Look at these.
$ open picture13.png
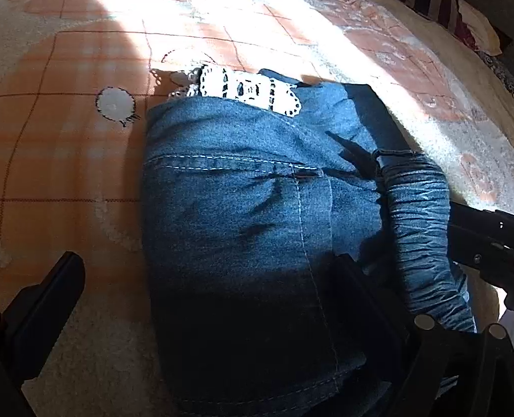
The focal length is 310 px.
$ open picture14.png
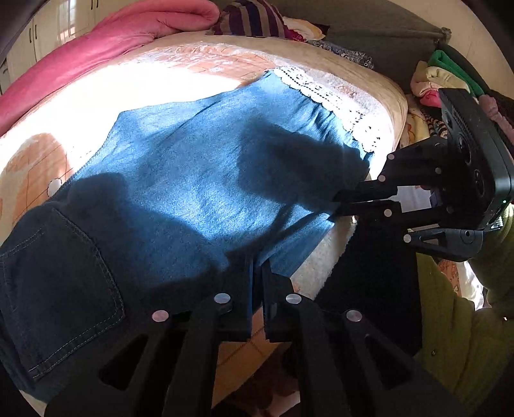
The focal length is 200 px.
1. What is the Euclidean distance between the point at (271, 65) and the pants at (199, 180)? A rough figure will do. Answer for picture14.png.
approximately 0.38 meters
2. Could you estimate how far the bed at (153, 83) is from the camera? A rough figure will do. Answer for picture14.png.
approximately 0.26 meters
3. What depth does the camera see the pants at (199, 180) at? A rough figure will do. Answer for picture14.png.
approximately 0.14 meters
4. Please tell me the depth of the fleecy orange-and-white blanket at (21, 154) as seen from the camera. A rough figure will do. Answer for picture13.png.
approximately 0.12 meters
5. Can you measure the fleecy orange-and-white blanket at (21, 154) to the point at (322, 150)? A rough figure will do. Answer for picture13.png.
approximately 0.16 meters
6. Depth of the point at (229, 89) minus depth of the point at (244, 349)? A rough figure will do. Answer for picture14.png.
approximately 0.15 meters
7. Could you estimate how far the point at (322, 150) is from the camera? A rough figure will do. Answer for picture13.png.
approximately 0.15 meters
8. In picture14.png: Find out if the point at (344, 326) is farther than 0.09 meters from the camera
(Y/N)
N
